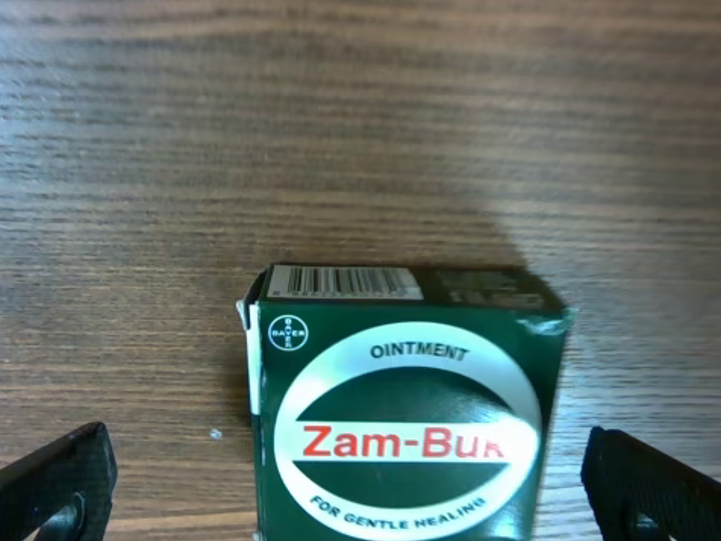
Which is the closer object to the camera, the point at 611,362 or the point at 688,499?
the point at 688,499

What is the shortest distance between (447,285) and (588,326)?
0.048 meters

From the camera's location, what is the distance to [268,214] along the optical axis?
0.112 metres

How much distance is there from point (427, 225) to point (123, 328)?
76 mm

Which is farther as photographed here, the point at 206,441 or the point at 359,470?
the point at 206,441

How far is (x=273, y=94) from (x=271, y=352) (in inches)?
2.12

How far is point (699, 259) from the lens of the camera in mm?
125

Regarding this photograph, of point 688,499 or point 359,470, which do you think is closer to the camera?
point 688,499

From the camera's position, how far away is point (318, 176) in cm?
11.0

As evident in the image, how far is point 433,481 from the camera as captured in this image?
0.104m

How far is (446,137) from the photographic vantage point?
0.110 meters

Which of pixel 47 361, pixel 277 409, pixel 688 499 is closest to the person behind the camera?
pixel 688 499

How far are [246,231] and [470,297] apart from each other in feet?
0.171

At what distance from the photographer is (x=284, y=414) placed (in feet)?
0.321

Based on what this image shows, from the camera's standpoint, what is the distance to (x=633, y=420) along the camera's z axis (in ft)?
0.457

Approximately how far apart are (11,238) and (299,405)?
74 mm

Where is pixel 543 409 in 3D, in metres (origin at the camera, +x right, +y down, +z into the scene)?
(0.038, 0.029, 0.101)

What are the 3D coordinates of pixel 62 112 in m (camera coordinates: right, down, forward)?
(-0.062, -0.033, 0.101)

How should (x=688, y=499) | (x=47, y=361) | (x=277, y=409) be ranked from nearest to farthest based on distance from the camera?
(x=688, y=499), (x=277, y=409), (x=47, y=361)

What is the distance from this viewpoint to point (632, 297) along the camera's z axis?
0.127 metres

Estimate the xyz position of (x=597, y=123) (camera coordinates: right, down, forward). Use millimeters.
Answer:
(55, -34, 112)

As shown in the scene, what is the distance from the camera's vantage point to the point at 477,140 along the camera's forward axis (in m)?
0.111

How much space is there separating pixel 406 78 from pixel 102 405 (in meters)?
0.107
